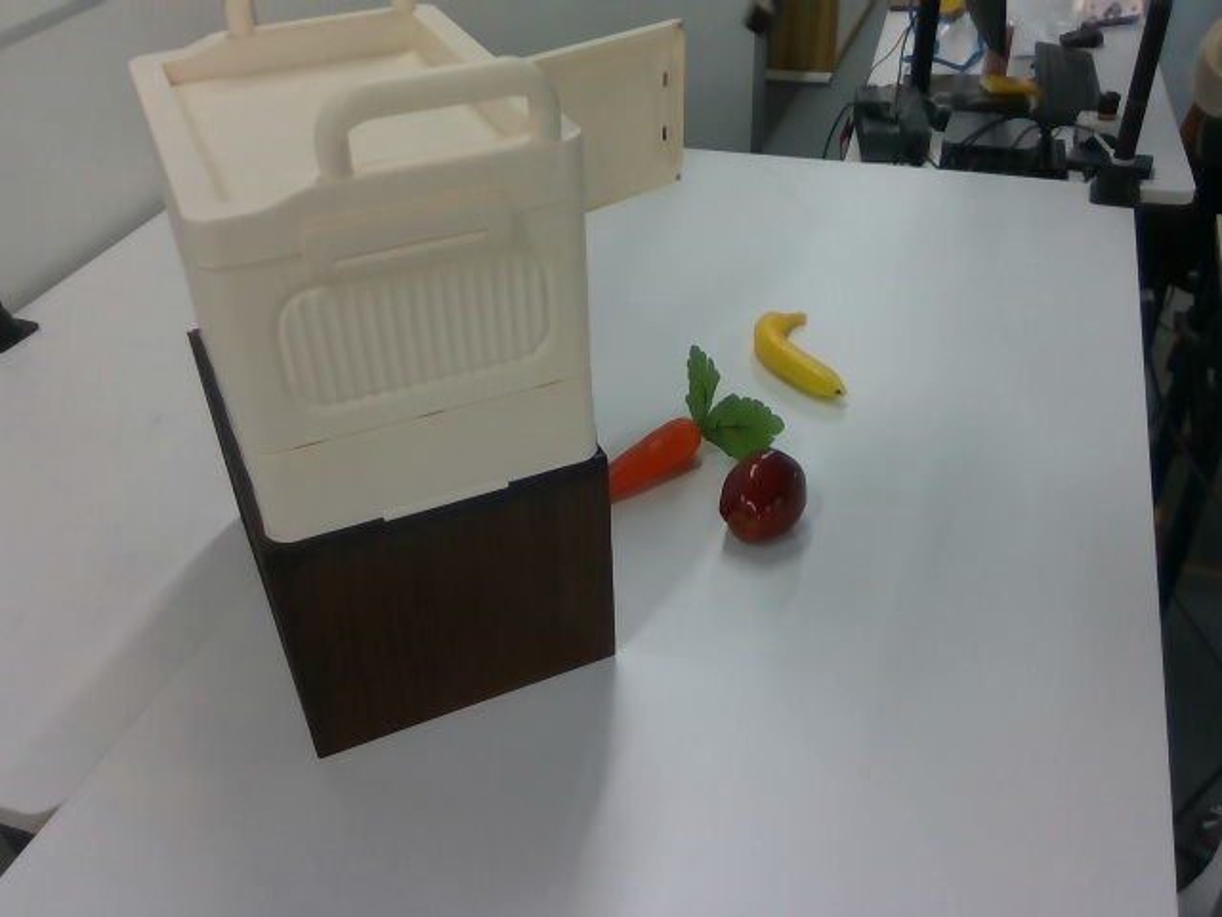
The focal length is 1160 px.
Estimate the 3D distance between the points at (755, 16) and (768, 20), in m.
0.013
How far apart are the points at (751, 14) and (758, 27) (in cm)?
1.4
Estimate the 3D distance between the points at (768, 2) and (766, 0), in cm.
0.2
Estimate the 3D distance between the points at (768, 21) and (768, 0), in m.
0.022
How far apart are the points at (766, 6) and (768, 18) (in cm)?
1.4
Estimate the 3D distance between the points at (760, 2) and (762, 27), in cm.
2.4
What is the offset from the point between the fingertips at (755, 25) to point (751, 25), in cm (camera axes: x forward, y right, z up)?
-0.6, -0.4, -0.2
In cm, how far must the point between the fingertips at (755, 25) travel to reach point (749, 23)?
0.8
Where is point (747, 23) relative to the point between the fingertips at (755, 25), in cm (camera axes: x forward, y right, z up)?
-0.5, -0.8, 0.0
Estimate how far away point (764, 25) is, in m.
1.059
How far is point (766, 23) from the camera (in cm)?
105.7
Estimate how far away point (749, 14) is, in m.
1.052
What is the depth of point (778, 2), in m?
1.041
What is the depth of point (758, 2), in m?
1.042
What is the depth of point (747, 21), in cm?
105.9
